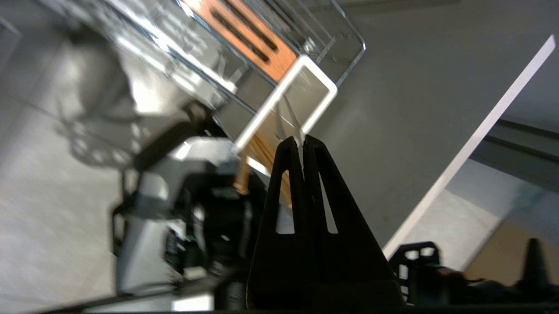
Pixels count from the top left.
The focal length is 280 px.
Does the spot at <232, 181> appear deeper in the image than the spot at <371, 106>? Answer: Yes
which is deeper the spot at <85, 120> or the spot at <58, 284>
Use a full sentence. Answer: Checking the spot at <85, 120> against the spot at <58, 284>, the farther from the camera turns out to be the spot at <58, 284>.
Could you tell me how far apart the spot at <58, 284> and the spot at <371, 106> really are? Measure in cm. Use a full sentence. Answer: The distance separating the spot at <58, 284> and the spot at <371, 106> is roughly 116.8 cm.
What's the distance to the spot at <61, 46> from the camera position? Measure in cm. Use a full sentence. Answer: The spot at <61, 46> lies at roughly 74.7 cm from the camera.
